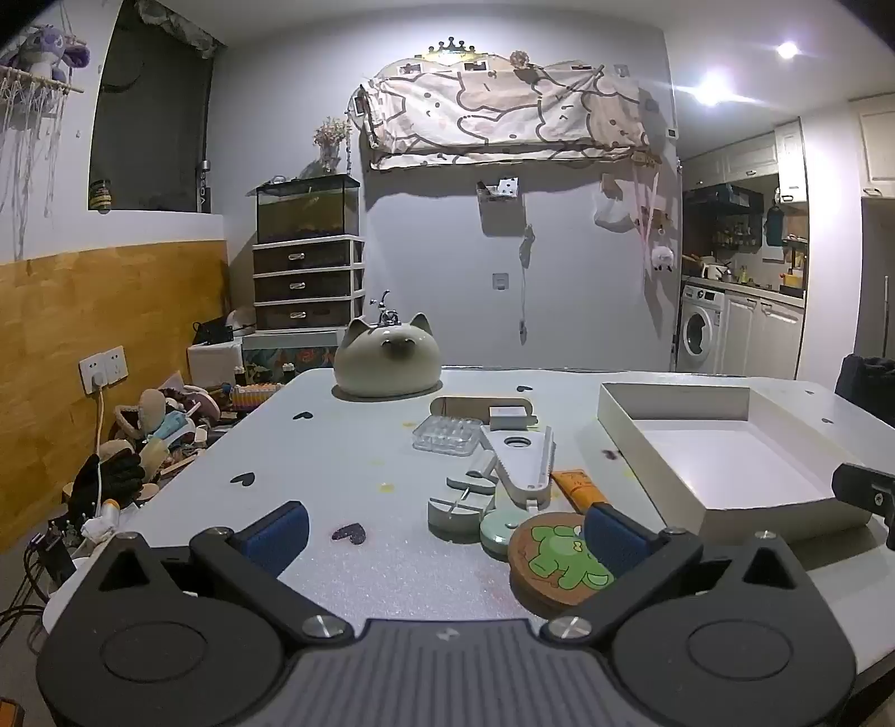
1. Before the grasp: does the cat-shaped ceramic pot fit within a 200mm grip aperture? Yes or no?
yes
2. dist the orange tube near (579, 487) to the round wooden coaster near (554, 565) in millimetres? Digits only.
121
3. Okay, the round wooden coaster versus the orange tube: which one's closer to the camera?
round wooden coaster
4. How far apart, point to point, are the empty white tray near (722, 512) and the pale green disc near (501, 532) in millimetres? Digits only.
176
5. How long is the cat-shaped ceramic pot in actual size in millimetres? Digits only.
171
6. Which of the white serrated gadget and the beige holder is at the front, depth-wise?
white serrated gadget
